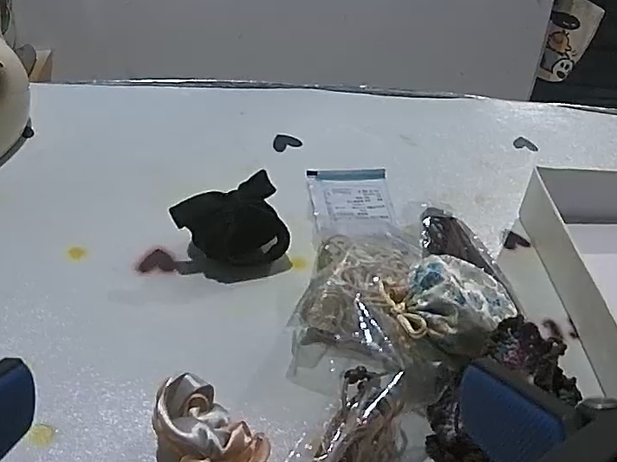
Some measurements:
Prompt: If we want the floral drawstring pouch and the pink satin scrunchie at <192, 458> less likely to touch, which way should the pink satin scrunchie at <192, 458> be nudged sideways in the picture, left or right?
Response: Left

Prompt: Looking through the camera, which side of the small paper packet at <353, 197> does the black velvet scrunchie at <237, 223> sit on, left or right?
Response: Left

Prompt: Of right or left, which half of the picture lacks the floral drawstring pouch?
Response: Left

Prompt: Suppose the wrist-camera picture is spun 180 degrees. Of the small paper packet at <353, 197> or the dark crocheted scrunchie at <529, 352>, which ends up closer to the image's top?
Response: The dark crocheted scrunchie

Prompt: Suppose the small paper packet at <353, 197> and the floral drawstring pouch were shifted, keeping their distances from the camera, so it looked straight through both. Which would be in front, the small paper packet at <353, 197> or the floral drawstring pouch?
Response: The floral drawstring pouch

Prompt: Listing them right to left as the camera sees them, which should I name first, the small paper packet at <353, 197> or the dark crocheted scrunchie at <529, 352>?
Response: The dark crocheted scrunchie

